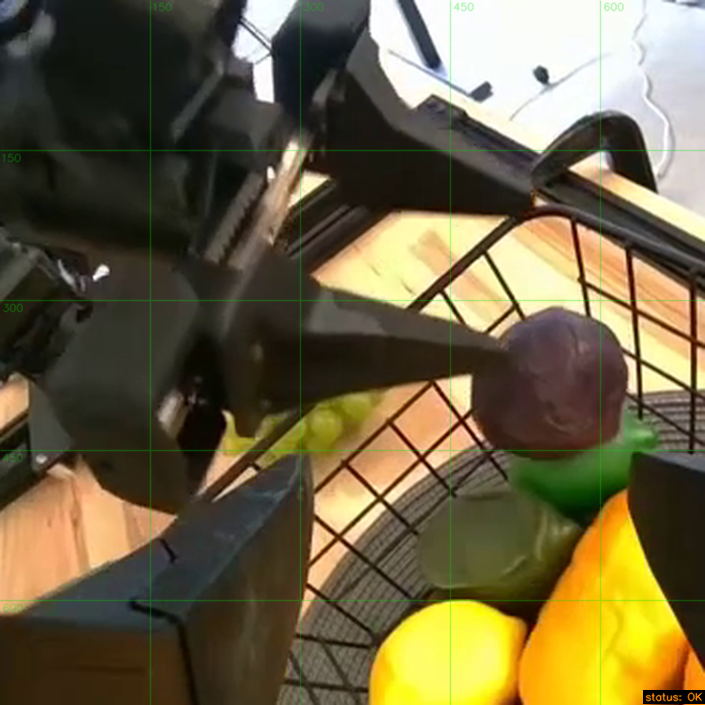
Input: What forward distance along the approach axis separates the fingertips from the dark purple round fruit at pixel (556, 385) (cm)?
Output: 13.5 centimeters
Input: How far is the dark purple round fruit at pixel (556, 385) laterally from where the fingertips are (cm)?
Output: 4.2 centimeters right
